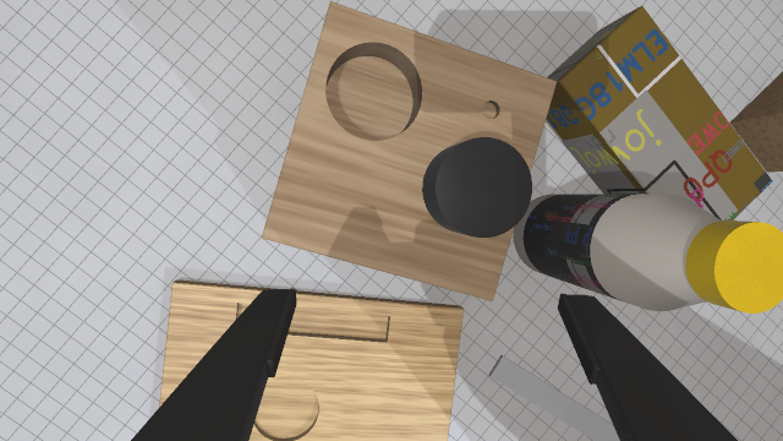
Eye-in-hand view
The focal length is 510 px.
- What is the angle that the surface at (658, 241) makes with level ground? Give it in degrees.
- 69 deg.
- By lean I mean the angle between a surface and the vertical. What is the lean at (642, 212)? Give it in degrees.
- 21 deg.
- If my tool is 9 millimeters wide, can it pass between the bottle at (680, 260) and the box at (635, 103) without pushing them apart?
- Yes.
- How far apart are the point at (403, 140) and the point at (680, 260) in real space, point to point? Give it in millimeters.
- 126 millimeters.
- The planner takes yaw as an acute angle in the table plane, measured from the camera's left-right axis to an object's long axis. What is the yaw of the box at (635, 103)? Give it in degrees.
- 48 deg.
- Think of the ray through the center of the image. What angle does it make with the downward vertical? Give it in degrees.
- 9 deg.
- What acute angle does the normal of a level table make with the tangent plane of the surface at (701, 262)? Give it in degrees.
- 0 deg.
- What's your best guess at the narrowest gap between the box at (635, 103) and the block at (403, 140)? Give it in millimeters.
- 5 millimeters.
